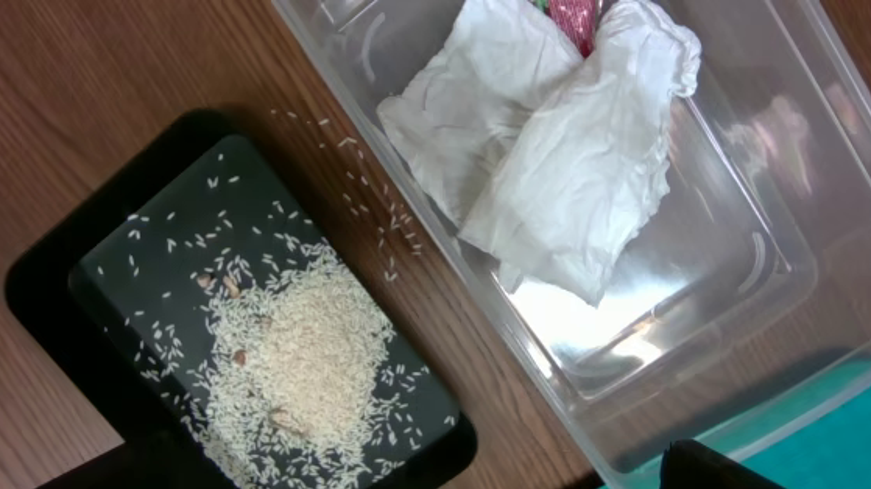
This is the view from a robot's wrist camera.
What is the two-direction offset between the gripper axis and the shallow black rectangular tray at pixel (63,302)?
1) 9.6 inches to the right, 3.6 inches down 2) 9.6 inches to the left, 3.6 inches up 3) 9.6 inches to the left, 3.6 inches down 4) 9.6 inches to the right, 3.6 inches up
3
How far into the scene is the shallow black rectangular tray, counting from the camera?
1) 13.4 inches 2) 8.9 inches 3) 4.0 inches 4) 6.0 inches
1
